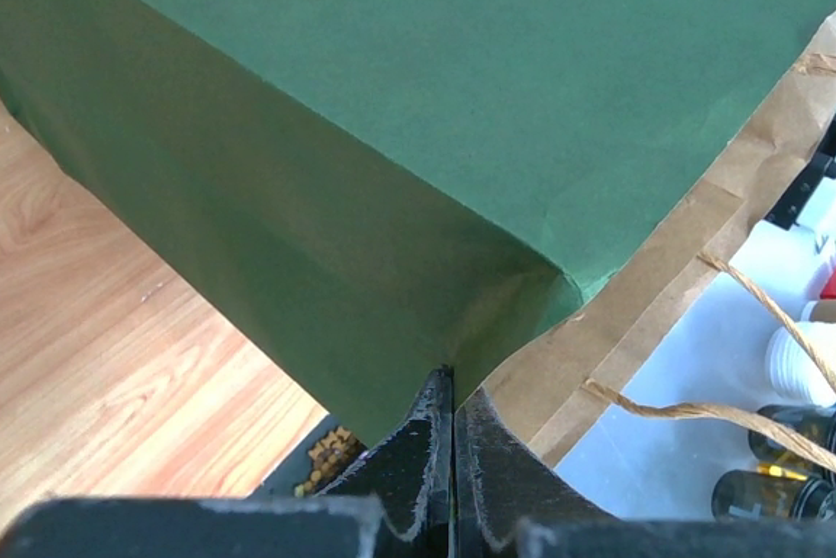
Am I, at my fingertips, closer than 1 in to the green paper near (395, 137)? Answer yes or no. no
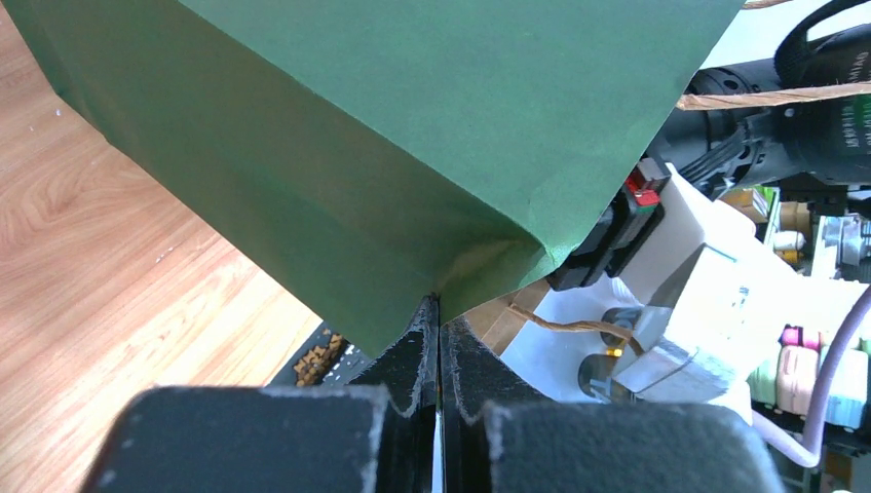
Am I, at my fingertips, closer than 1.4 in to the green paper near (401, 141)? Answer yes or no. no
